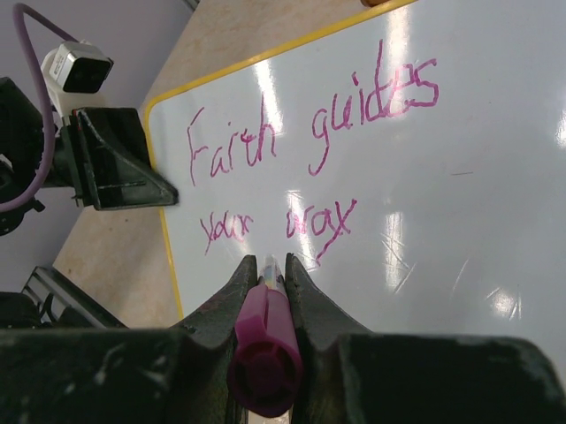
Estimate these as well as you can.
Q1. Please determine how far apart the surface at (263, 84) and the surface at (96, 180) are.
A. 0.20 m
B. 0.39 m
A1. A

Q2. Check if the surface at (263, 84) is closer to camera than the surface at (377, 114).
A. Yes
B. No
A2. B

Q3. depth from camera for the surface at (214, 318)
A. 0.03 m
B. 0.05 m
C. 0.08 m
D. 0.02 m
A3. C

